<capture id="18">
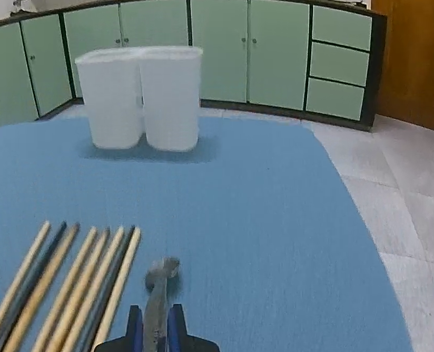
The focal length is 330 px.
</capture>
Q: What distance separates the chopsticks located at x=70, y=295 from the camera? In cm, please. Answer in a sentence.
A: The depth at the chopsticks located at x=70, y=295 is 20.3 cm.
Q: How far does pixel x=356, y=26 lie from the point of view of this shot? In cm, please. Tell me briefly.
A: The range from the camera to pixel x=356, y=26 is 167.5 cm.
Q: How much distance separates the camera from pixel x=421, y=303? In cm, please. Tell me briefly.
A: The distance from the camera to pixel x=421, y=303 is 80.9 cm.
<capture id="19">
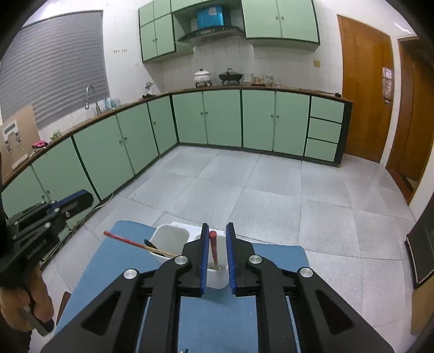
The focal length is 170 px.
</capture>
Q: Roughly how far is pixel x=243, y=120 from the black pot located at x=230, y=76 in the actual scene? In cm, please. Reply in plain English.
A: Straight-line distance, pixel x=243, y=120 to the black pot located at x=230, y=76: 59.2 cm.
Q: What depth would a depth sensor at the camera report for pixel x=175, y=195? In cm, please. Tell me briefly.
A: The distance from the camera to pixel x=175, y=195 is 141.2 cm.
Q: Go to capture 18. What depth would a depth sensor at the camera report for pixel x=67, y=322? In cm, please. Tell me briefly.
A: Pixel x=67, y=322 lies at roughly 17.8 cm from the camera.
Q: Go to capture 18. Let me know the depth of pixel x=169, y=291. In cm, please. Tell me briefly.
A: The depth of pixel x=169, y=291 is 21.7 cm.
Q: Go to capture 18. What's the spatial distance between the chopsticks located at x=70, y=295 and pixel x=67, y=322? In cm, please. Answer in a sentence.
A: From the chopsticks located at x=70, y=295 to pixel x=67, y=322 it is 2.9 cm.
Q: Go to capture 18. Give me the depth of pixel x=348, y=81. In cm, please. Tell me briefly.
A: Looking through the camera, pixel x=348, y=81 is about 186.0 cm away.
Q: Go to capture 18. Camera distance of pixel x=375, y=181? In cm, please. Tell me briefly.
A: Looking through the camera, pixel x=375, y=181 is about 142.7 cm away.
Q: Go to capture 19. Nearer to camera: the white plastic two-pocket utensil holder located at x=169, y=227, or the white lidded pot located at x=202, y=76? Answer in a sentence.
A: Depth-wise, of the white plastic two-pocket utensil holder located at x=169, y=227 and the white lidded pot located at x=202, y=76, the nearer is the white plastic two-pocket utensil holder.
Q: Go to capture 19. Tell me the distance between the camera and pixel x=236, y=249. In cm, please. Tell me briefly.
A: Pixel x=236, y=249 has a depth from the camera of 9.2 cm.
